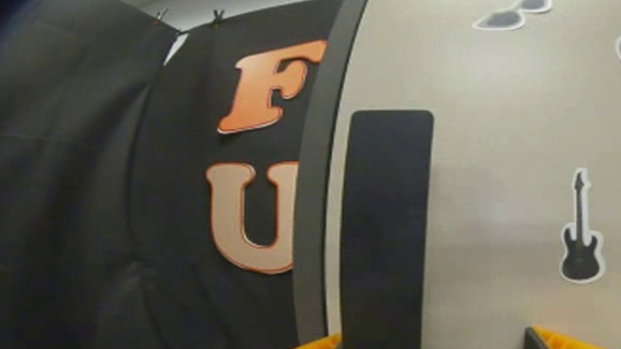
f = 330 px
1. Give me the range from the camera to point x=536, y=236.
A: 25.9 centimetres B: 12.6 centimetres C: 53.3 centimetres
B
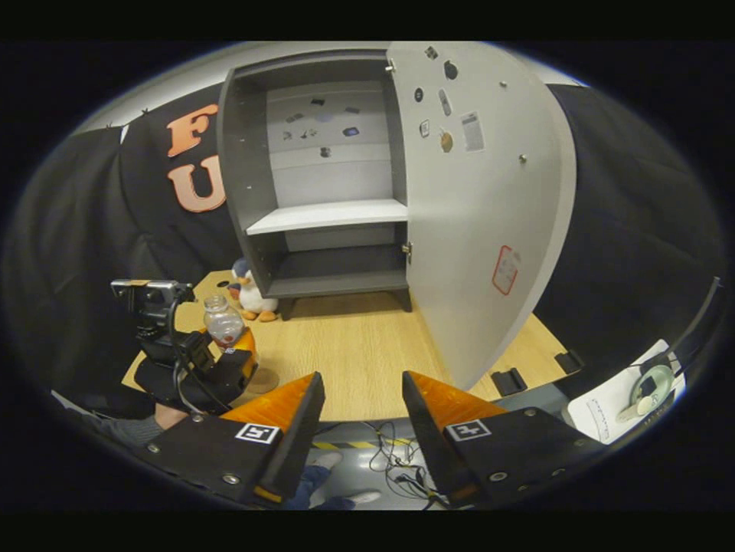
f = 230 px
2. Give me the range from the camera to point x=468, y=422.
A: 6.4 centimetres B: 3.2 centimetres
A
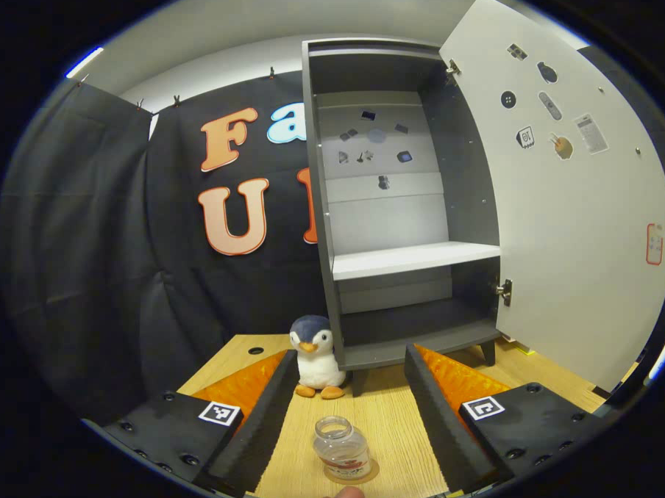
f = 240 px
3. Give me the range from the camera to point x=381, y=336.
A: 50.1 centimetres B: 23.3 centimetres
A
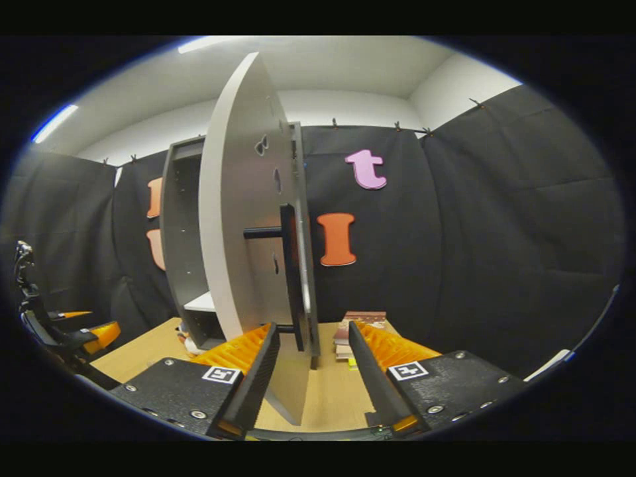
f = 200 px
4. Give me the range from the camera to point x=212, y=178.
A: 3.9 centimetres B: 6.5 centimetres C: 10.9 centimetres D: 2.3 centimetres
C
